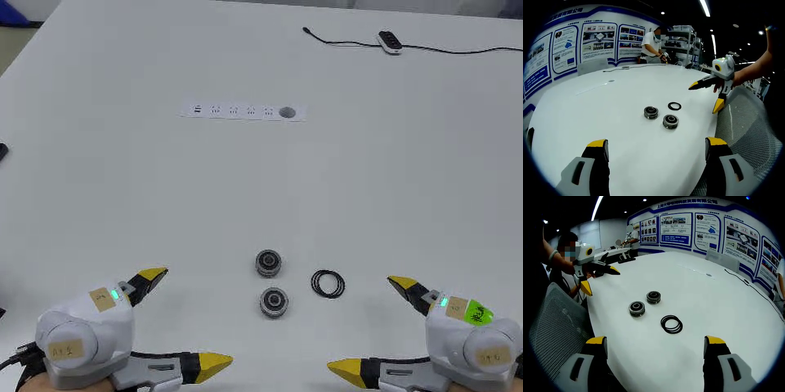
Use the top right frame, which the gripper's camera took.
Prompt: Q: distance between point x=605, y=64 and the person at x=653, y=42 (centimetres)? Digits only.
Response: 97.1

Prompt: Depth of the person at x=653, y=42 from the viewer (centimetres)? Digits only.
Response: 137.6

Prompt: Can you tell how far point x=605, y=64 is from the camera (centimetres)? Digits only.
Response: 92.8

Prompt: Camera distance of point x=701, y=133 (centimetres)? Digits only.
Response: 20.2

